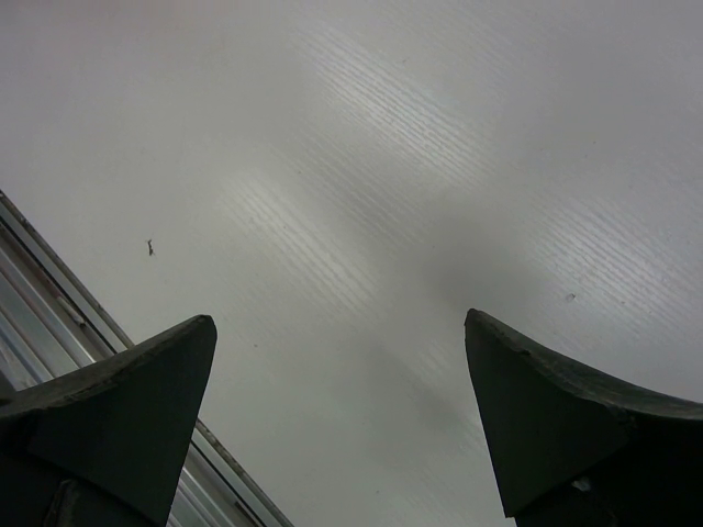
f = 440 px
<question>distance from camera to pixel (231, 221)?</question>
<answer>Pixel (231, 221) sits about 30.3 centimetres away.</answer>
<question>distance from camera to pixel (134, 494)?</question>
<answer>Pixel (134, 494) sits about 9.5 centimetres away.</answer>
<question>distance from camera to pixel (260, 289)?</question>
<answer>Pixel (260, 289) sits about 29.7 centimetres away.</answer>
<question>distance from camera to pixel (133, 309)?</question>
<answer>Pixel (133, 309) sits about 33.7 centimetres away.</answer>
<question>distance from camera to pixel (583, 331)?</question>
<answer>Pixel (583, 331) sits about 23.1 centimetres away.</answer>
